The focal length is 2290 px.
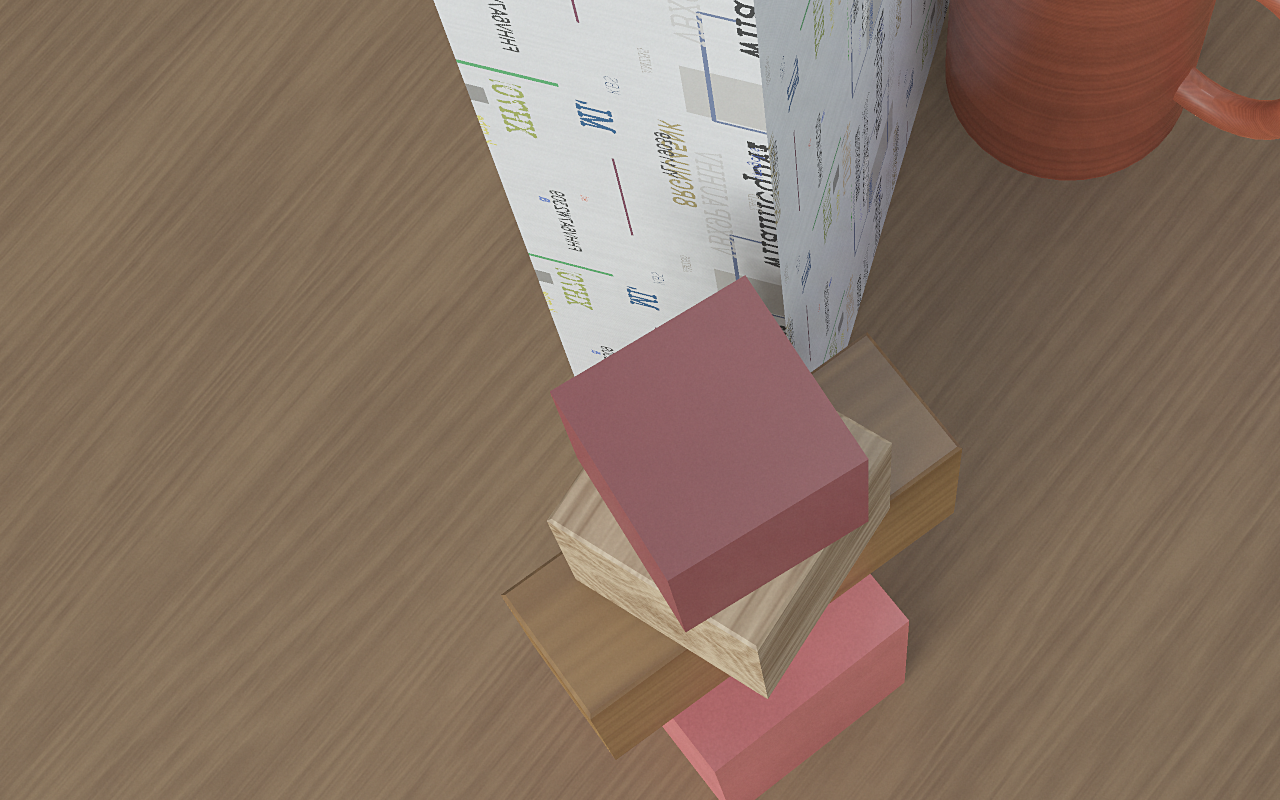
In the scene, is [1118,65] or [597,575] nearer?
[597,575]

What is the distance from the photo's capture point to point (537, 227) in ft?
1.520

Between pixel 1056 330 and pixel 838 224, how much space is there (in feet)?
0.362

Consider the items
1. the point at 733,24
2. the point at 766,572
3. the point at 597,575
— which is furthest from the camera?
the point at 597,575

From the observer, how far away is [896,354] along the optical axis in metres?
0.607

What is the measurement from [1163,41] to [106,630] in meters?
0.308

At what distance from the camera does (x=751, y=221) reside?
42.5 centimetres

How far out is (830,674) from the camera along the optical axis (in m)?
0.511

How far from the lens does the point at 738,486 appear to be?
0.384 m

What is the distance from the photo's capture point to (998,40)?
0.561m

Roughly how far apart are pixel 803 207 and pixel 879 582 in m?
0.161

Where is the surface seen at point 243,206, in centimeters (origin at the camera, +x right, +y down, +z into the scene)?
(-11.0, -5.4, 63.8)

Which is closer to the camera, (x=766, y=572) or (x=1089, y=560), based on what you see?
(x=766, y=572)

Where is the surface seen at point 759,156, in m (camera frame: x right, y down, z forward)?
(0.021, -0.042, 0.395)

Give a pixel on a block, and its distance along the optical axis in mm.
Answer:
(716, 452), 386 mm

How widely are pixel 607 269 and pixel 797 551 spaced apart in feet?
0.298

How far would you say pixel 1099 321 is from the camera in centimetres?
60.4

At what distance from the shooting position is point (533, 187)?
443 mm
